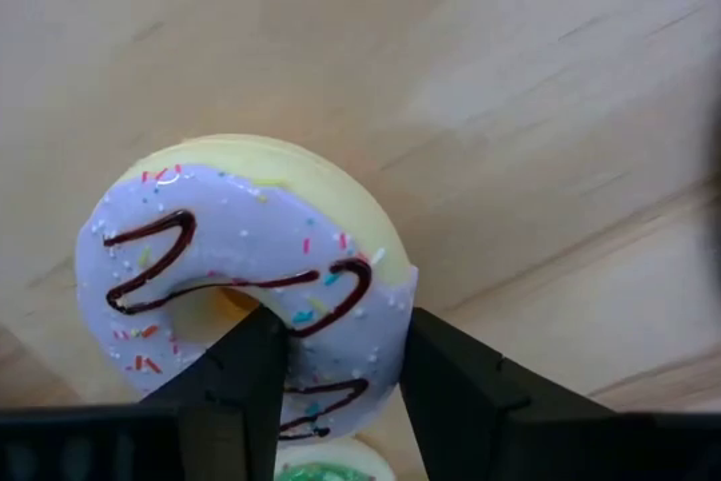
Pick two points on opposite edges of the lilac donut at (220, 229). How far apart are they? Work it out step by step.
Real span ~ 7.2 cm
Edges: (87, 219), (405, 339)
Apparent span = sqrt((405 - 87)**2 + (339 - 219)**2) = 340 px
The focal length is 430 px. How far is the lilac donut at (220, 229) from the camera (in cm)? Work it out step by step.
Distance = focal length * real span / apparent span = 430 * 7.2 / 340 = 9.1 cm
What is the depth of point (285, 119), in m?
0.11
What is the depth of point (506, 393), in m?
0.06
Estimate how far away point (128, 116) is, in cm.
11.4
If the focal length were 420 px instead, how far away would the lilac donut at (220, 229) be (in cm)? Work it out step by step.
Distance = focal length * real span / apparent span = 420 * 7.2 / 340 = 8.9 cm
